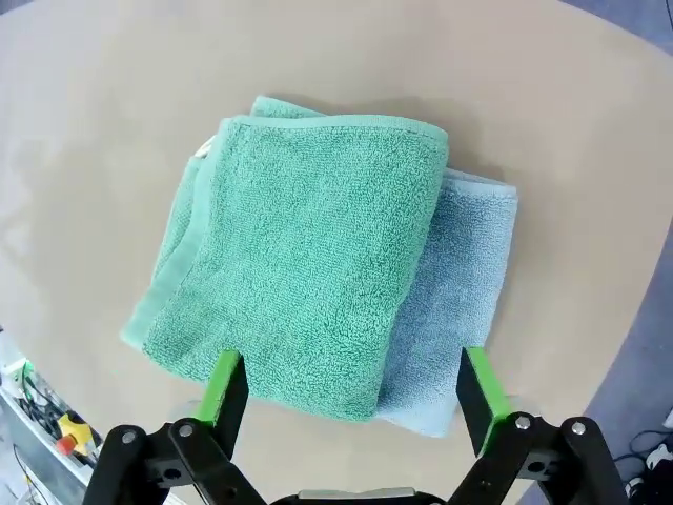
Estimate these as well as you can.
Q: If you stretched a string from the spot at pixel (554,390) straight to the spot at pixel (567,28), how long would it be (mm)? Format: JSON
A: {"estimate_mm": 253}
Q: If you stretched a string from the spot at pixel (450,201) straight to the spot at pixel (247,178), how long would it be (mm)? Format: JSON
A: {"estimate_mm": 125}
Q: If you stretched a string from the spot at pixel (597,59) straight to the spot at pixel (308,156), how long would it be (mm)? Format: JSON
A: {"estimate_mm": 206}
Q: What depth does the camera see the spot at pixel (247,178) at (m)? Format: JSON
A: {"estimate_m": 0.231}
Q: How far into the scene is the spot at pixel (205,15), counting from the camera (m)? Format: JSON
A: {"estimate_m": 0.273}
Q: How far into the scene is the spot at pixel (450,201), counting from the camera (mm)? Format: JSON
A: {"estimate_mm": 213}
